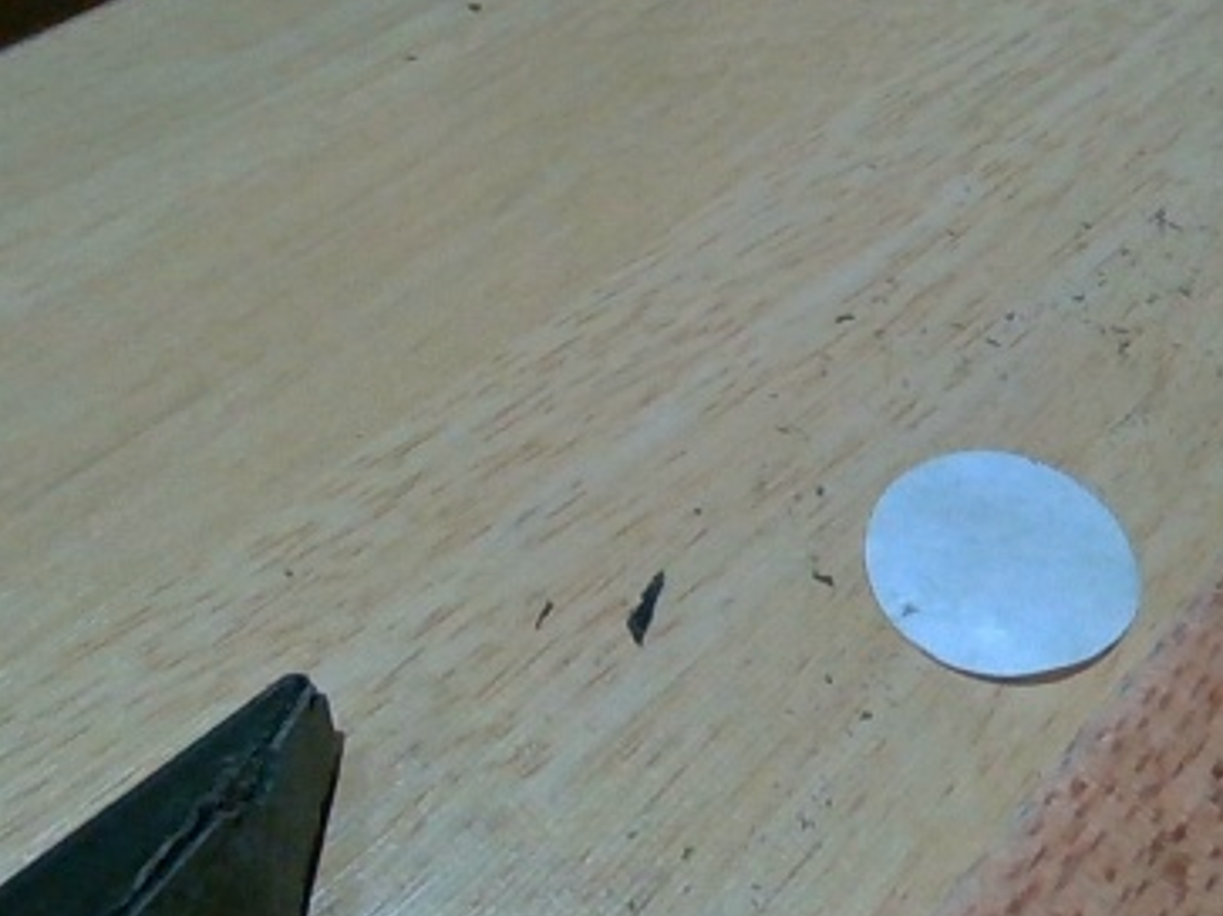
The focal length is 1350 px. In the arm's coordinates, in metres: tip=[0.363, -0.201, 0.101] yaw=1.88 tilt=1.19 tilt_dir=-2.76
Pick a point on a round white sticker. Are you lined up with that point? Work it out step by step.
Round white sticker: pixel (1005, 560)
Where the gripper would land if lowered straight down: (872, 772)
Gap right in the image ≈ 0.013 m
Gap up in the image ≈ 0.021 m
Image right, in the arm's axes = (cos(yaw), sin(yaw)) = (cos(1.88), sin(1.88)) = (-0.304, 0.953)
Image up, in the arm's axes = (-sin(yaw), cos(yaw)) = (-0.953, -0.304)
Move = gap right · image right + gap up · image up = 0.013 · (-0.304, 0.953) + 0.021 · (-0.953, -0.304) = (-0.024, 0.006) m
Target = tip + move = (0.363, -0.201) + (-0.024, 0.006) = (0.339, -0.195) m
Distance to move = √((-0.024)² + 0.006²) = 0.025 m
Lined up (within 0.02 m)? 0.025 ≥ 0.02, so no
